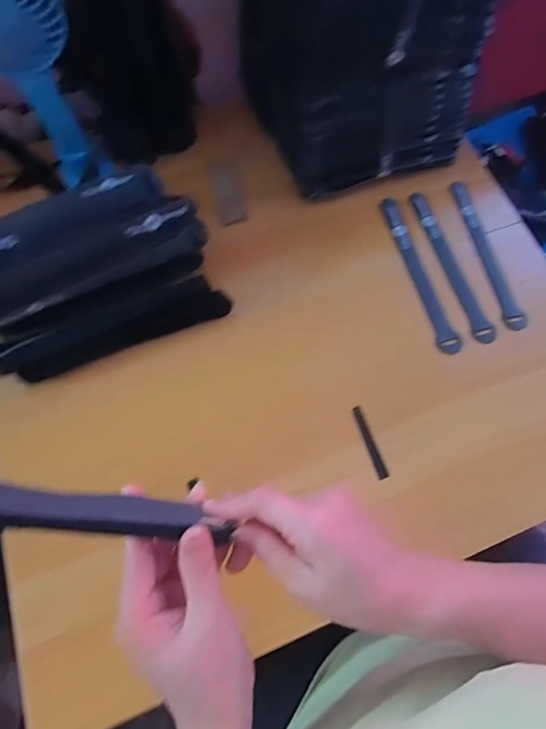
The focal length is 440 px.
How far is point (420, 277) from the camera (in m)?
0.473
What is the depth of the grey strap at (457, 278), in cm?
48.5
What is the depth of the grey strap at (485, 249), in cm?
49.5
